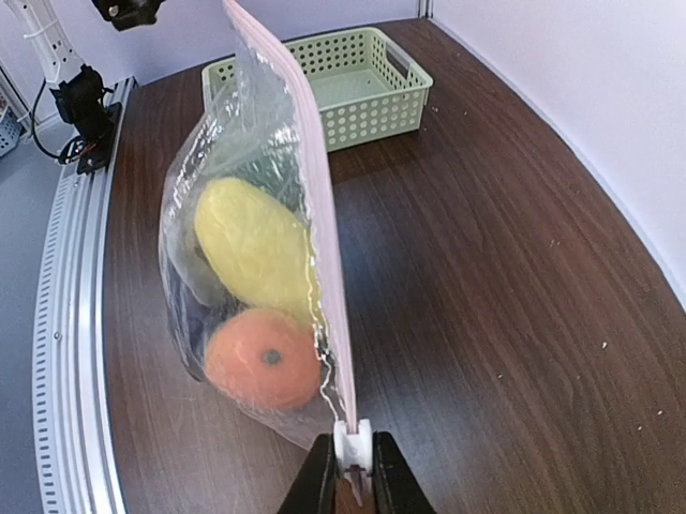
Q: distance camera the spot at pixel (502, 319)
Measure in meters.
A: 0.353 meters.
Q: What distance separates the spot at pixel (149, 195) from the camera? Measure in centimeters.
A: 46.4 centimeters.
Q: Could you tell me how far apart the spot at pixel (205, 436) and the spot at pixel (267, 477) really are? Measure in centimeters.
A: 7.2 centimeters.
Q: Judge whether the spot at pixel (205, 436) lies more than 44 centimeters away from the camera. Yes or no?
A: No.
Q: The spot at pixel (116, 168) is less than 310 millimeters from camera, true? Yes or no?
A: No.
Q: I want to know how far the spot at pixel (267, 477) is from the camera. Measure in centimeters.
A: 28.3 centimeters.
